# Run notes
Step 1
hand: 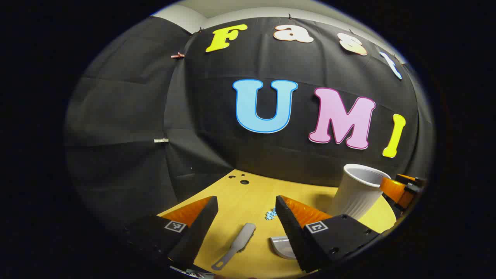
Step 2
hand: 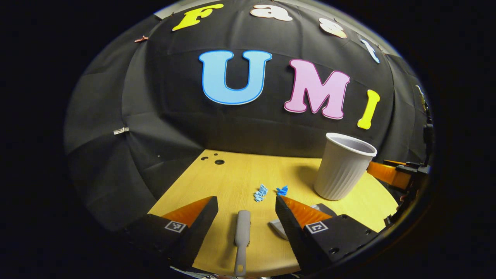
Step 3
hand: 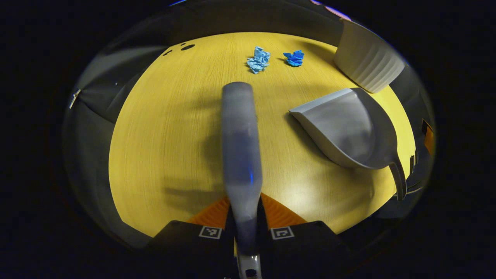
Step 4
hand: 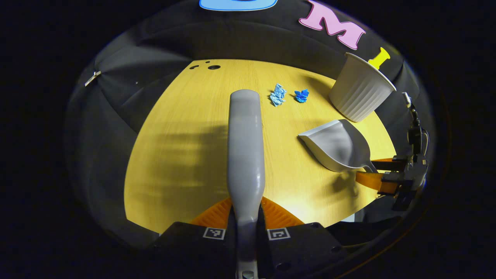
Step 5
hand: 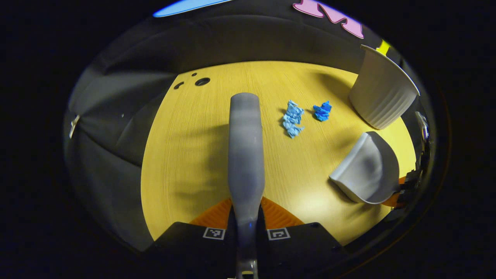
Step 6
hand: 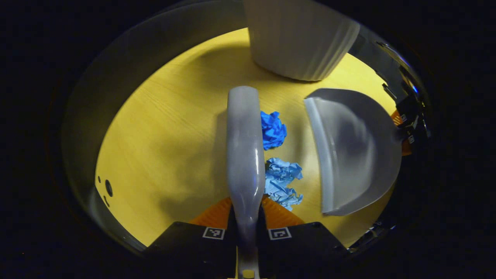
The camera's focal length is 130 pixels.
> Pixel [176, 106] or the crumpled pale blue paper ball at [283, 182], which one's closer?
crumpled pale blue paper ball at [283, 182]
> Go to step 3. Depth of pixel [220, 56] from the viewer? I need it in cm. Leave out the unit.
22.4
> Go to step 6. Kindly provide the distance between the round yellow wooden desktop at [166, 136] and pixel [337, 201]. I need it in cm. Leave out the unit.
30.3
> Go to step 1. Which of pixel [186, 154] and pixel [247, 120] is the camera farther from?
pixel [186, 154]
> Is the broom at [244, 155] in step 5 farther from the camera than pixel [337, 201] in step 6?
no
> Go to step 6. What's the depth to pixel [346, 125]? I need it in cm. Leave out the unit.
16.9
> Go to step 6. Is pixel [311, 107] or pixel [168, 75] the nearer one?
pixel [311, 107]
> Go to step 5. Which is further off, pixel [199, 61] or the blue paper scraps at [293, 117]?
pixel [199, 61]
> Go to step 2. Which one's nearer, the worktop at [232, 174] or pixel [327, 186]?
pixel [327, 186]
